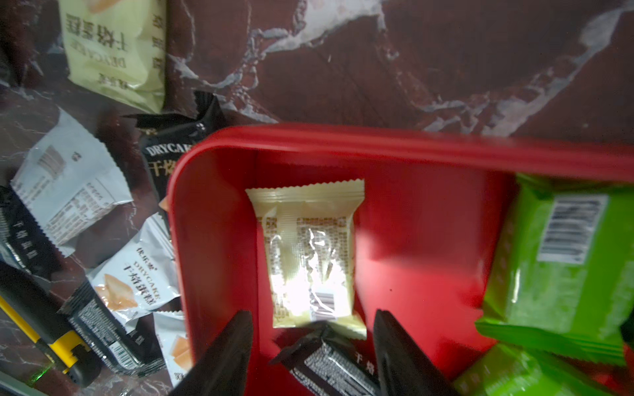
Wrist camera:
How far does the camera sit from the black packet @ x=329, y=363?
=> About 0.128 m.
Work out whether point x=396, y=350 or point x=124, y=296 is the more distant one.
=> Point x=124, y=296.
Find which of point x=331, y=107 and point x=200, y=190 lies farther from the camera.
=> Point x=331, y=107.
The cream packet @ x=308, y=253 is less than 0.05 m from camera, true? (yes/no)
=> No.
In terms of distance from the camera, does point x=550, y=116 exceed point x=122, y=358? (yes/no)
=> No.
